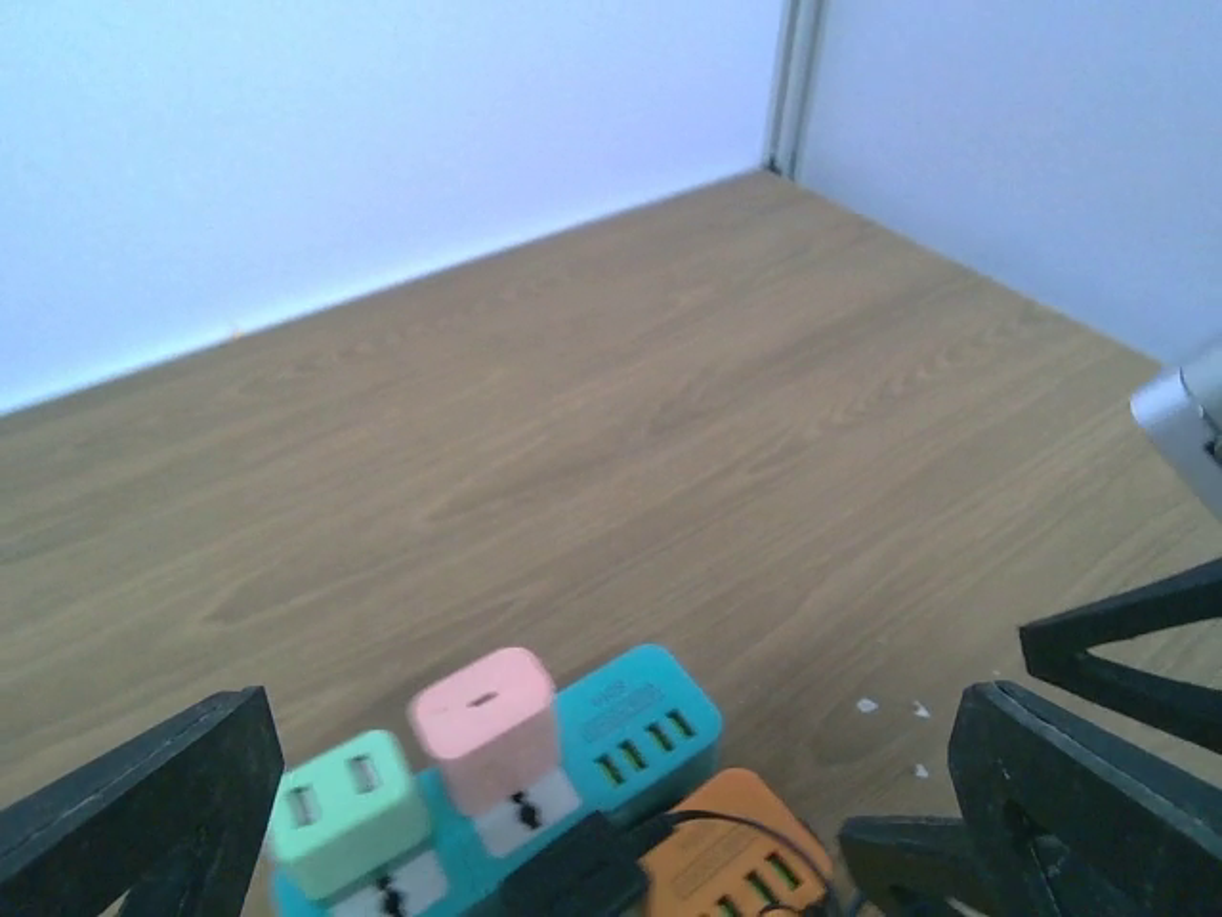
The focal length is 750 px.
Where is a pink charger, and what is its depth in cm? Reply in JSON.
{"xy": [482, 721], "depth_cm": 23.1}
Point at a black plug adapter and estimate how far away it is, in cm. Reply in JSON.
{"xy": [587, 874], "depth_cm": 19.6}
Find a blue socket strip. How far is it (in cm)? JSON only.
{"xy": [638, 725], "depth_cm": 27.6}
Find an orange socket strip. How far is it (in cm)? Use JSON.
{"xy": [715, 868], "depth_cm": 24.0}
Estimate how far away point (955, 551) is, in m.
0.374
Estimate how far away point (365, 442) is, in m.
0.433
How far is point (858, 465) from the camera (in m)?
0.419
